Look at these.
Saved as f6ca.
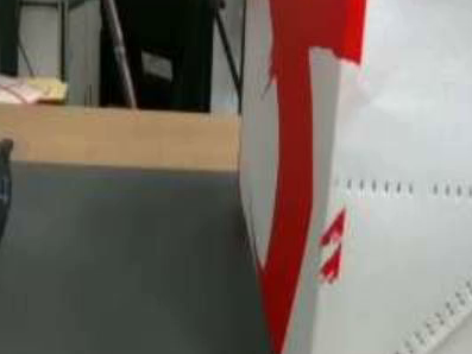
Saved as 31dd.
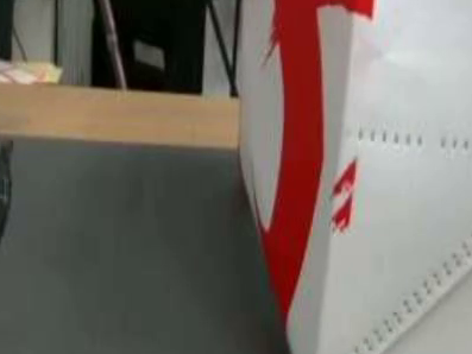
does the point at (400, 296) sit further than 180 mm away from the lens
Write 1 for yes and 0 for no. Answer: 1
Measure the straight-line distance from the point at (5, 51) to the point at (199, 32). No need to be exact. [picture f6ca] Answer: 1221 mm
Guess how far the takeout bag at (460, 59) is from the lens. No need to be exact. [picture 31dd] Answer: It's about 216 mm away.
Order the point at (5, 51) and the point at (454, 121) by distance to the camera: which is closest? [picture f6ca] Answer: The closer one is the point at (454, 121).
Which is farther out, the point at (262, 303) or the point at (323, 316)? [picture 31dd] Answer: The point at (262, 303) is further away.
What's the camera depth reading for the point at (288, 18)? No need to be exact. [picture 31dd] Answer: The camera is 278 mm from the point at (288, 18).
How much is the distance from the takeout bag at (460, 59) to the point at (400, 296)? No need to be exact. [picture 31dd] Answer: ~72 mm
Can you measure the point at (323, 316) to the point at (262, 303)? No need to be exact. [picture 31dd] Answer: It comes to 110 mm.
